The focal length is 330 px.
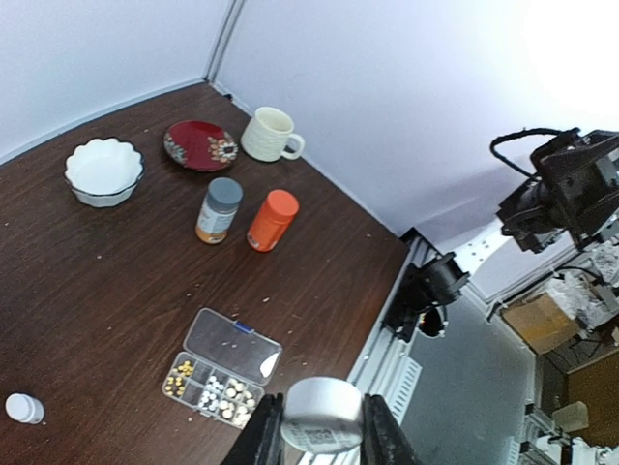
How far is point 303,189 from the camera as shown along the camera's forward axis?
0.712m

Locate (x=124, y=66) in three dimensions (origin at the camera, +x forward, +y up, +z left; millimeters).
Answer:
(544, 376, 417)

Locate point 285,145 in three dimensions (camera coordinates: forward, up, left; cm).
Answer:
(70.3, 21.4, 7.3)

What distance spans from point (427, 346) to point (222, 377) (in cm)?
41.5

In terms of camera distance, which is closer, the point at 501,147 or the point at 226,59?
the point at 501,147

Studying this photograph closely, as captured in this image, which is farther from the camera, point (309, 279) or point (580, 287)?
point (580, 287)

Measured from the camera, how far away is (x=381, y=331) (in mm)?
586

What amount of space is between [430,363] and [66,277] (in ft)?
2.150

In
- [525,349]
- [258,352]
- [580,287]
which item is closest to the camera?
[258,352]

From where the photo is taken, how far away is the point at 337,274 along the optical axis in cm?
61.7

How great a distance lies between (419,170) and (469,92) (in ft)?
0.710

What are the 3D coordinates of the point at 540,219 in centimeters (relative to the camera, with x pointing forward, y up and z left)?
(28.1, 2.3, -22.7)

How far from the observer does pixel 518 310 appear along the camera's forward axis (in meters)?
0.757

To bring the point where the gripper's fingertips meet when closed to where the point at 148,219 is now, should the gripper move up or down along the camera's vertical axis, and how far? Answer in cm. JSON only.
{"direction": "up", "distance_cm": 9.0}

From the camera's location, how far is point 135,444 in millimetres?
303

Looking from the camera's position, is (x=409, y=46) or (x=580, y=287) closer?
(x=409, y=46)

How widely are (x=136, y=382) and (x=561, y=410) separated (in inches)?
112.27

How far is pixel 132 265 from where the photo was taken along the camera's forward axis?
43.3 cm

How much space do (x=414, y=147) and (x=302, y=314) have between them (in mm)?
446

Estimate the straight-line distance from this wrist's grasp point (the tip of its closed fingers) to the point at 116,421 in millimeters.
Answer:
370

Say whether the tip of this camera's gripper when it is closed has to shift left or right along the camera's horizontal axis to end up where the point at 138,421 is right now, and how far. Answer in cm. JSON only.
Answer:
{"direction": "left", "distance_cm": 22.5}

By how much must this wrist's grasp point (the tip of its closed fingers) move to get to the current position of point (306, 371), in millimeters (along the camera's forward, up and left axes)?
(381, -146, 20)

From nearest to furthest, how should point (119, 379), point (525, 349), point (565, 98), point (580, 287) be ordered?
point (119, 379) < point (565, 98) < point (580, 287) < point (525, 349)

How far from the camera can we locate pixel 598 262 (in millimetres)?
568

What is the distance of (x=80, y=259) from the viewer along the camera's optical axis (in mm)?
394

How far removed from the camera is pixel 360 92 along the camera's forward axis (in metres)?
0.687

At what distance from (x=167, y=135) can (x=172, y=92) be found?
19.7 centimetres
